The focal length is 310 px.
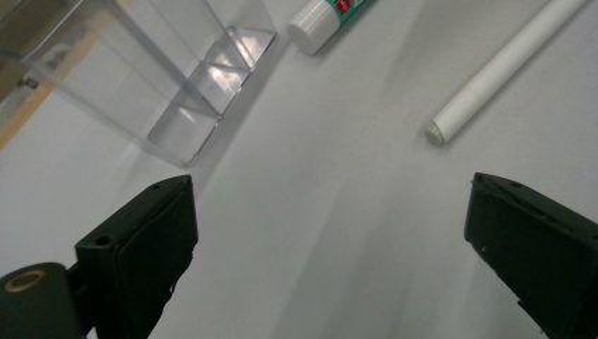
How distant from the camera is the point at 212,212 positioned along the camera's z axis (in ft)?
0.601

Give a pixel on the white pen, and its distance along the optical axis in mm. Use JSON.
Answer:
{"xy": [502, 67], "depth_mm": 150}

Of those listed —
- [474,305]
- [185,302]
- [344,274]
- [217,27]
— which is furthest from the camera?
[217,27]

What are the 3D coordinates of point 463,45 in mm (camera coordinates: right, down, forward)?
(95, -71, 176)

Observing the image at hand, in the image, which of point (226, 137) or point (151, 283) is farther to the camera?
point (226, 137)

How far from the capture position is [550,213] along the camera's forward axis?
0.067m

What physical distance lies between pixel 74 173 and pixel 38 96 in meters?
0.210

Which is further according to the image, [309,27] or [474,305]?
[309,27]

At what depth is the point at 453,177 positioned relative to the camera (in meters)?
0.145

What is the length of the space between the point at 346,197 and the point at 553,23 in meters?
0.135

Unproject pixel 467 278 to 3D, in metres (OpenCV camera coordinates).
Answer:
(0.069, 0.045, 0.125)

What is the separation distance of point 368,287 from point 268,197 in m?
0.072

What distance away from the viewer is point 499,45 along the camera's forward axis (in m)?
0.168

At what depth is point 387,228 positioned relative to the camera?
14.5cm

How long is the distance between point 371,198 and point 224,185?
0.089m

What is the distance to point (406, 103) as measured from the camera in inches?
6.74

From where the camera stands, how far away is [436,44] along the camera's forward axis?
182 mm

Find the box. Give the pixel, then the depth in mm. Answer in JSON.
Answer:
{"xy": [143, 78], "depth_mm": 160}

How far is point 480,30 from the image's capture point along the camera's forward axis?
0.176 meters
